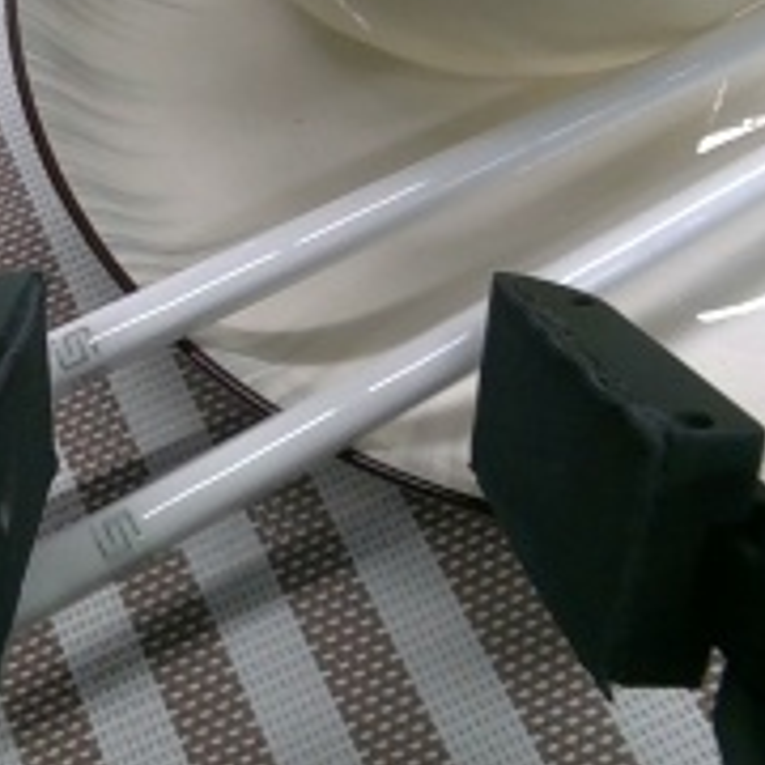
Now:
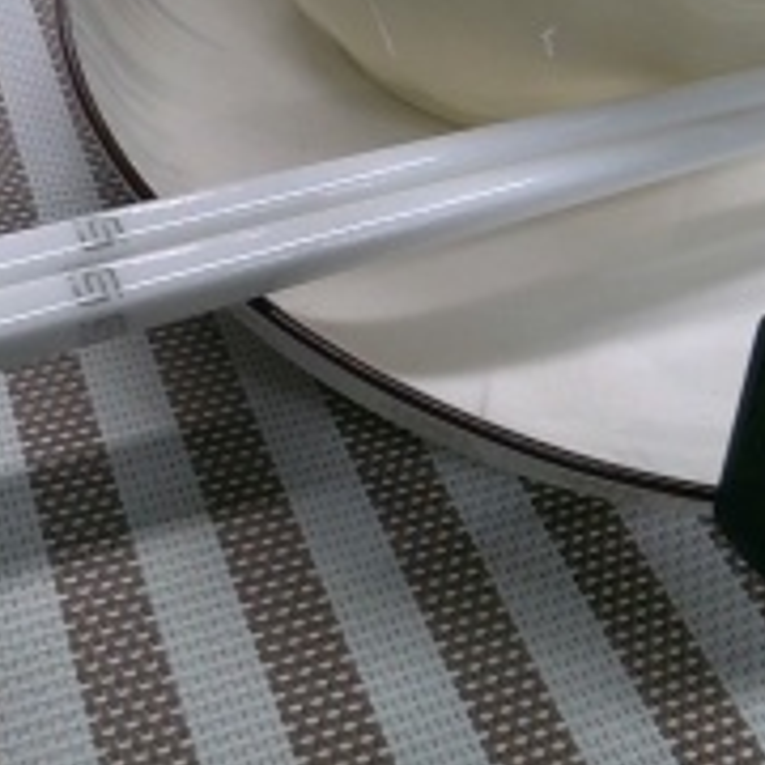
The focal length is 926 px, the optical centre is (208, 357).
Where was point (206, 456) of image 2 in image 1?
hidden
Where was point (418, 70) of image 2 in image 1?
[399, 49]
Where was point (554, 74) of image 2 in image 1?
[543, 51]
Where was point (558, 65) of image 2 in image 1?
[546, 46]
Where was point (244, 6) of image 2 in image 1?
out of view
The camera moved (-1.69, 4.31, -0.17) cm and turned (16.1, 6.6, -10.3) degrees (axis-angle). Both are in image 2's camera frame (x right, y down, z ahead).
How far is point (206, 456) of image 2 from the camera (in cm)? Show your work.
Same point in image 1: hidden, so can't triangulate
Estimated depth ≈ 13.2 cm
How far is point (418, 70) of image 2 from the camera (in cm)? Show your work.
Same point in image 1: (399, 49)
Lens distortion: small
Without the rotation = (399, 49) rotated by (-16.1, -6.6, 10.3) degrees = (310, 349)
Disparity in y = 349 - 70 = 279 px
Pixels from centre = 349 - 357 = -8 px
Depth = (focal length × move down - pixels from centre × move ahead) / disparity = (926 × 4.31 - (-8) × (-0.17)) / 279 = (3991.06 - 1.36) / 279 = 3989.7 / 279 = 14.3 cm
